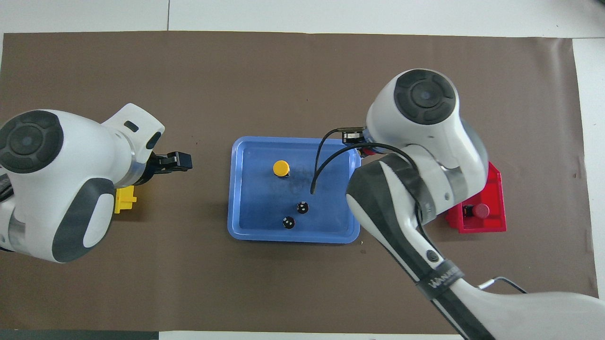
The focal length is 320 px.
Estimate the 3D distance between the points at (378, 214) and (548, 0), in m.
0.971
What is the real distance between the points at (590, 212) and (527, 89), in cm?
36.1
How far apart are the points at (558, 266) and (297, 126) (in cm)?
76.8
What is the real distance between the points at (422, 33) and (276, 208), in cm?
62.9
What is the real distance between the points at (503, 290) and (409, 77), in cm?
72.1
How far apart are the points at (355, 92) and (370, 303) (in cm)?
55.4
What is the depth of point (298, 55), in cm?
89.4
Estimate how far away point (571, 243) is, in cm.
84.1
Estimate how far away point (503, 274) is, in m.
0.829
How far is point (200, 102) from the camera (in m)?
0.883
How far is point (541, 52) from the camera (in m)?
0.889
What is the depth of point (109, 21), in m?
0.912
